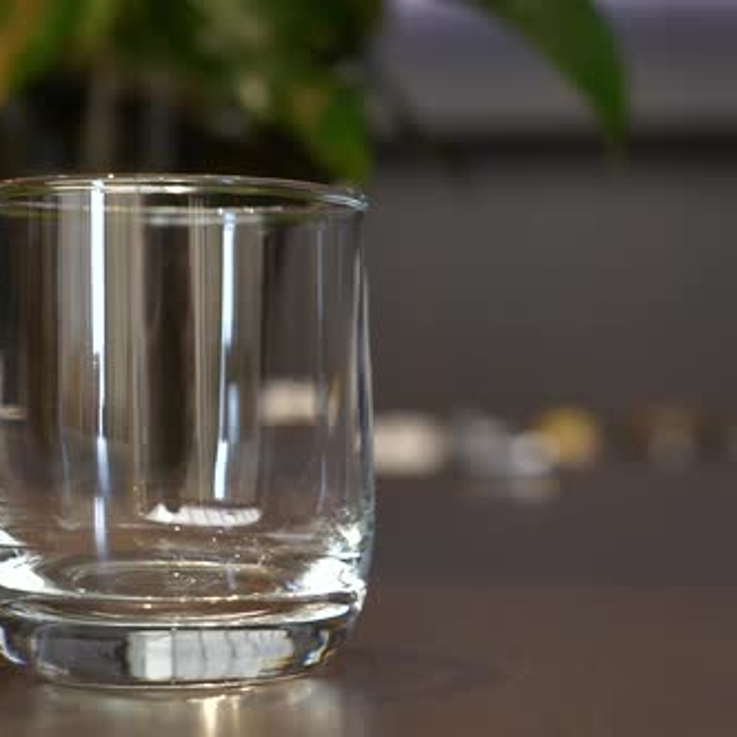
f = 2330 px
distance from the glass rim near 178,187 to the thick glass base near 167,640: 0.08 metres.
the clear drinking glass near 167,425 depth estimate: 0.43 metres.
the thick glass base distance from viewpoint: 0.42 metres.
